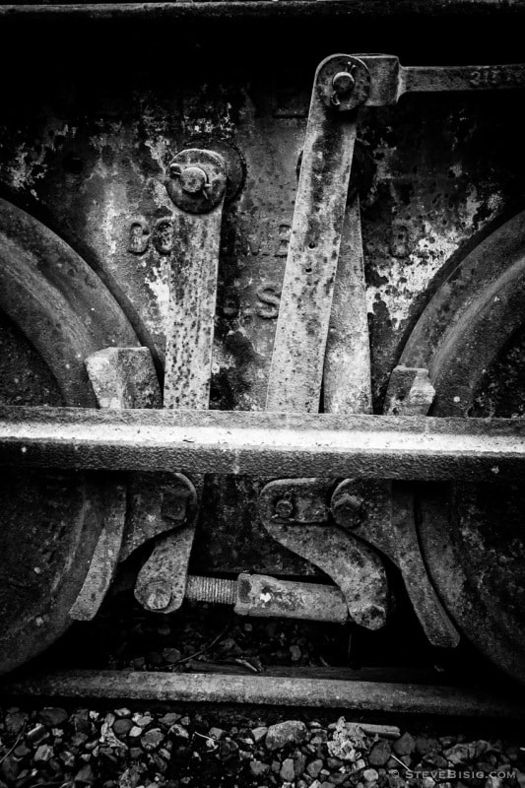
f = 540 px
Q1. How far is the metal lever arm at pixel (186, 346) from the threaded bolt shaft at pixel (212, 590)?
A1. Approximately 48.1 cm.

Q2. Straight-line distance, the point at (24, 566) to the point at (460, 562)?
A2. Approximately 84.7 cm.

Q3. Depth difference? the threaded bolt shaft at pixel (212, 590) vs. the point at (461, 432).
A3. Approximately 19.3 cm.

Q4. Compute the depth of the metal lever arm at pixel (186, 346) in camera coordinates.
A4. Approximately 96.4 cm.

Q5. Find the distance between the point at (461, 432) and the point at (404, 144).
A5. Approximately 53.9 cm.

